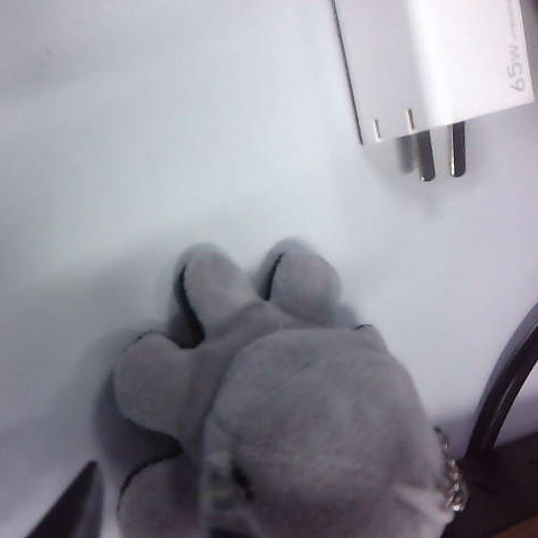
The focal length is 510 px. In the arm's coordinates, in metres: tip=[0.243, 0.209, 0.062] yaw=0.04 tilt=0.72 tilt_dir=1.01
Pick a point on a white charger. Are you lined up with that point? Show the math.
White charger: pixel (439, 63)
Spot straight below the gripper: (99, 415)
Error right in the image: about 0.078 m
Error up in the image: about 0.093 m
Image right, in the arm's axes = (cos(yaw), sin(yaw)) = (cos(0.04), sin(0.04)) = (0.999, 0.040)
Image up, in the arm's axes = (-sin(yaw), cos(yaw)) = (-0.040, 0.999)
Move = error right * image right + error up * image up = 0.078 * (0.999, 0.040) + 0.093 * (-0.040, 0.999) = (0.074, 0.096) m
Goal = tip + move = (0.243, 0.209) + (0.074, 0.096) = (0.317, 0.305) m
Distance to move = sqrt(0.074^2 + 0.096^2) = 0.121 m
Lined up (within 0.02 m)? 0.121 >= 0.02, so no
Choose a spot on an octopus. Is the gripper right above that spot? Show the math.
Octopus: pixel (305, 426)
Spot straight below the gripper: (99, 415)
Error right in the image: about 0.027 m
Error up in the image: about 0.007 m (measured parallel to the ground, though from here the point appears below the landing spot)
Image right, in the arm's axes = (cos(yaw), sin(yaw)) = (cos(0.04), sin(0.04)) = (0.999, 0.040)
Image up, in the arm's axes = (-sin(yaw), cos(yaw)) = (-0.040, 0.999)
Move = error right * image right + error up * image up = 0.027 * (0.999, 0.040) + 0.007 * (-0.040, 0.999) = (0.027, 0.008) m
Goal = tip + move = (0.243, 0.209) + (0.027, 0.008) = (0.270, 0.217) m
Distance to move = sqrt(0.027^2 + 0.008^2) = 0.028 m
Lined up (within 0.02 m)? 0.028 >= 0.02, so no
